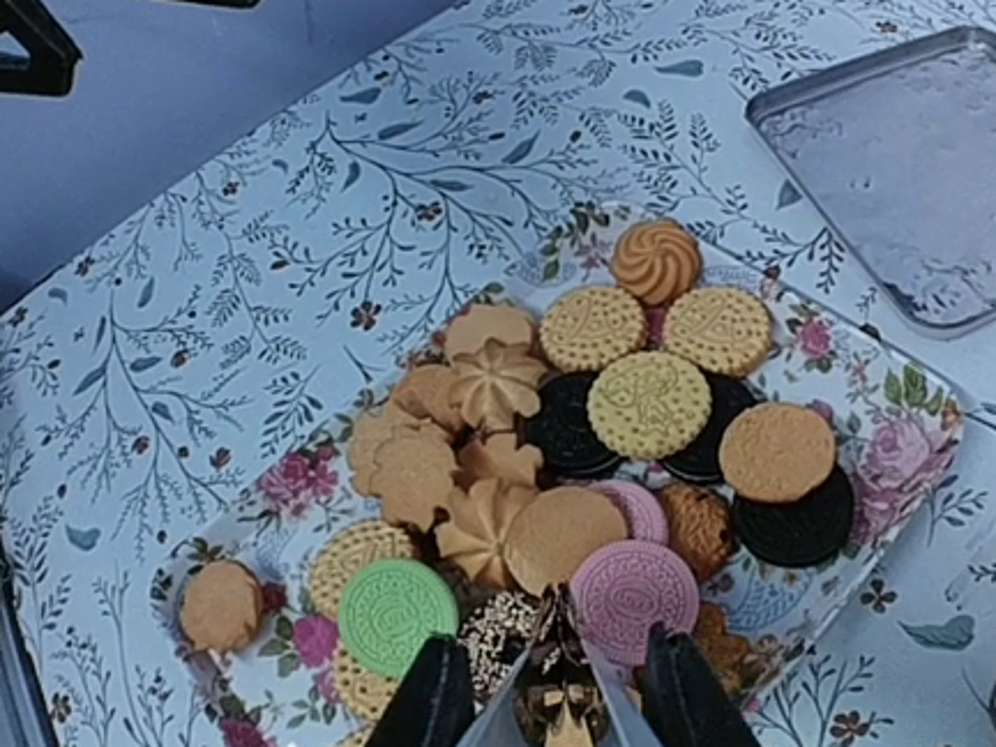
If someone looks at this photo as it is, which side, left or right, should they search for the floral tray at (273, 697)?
left
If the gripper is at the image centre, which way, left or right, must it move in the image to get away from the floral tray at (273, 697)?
right
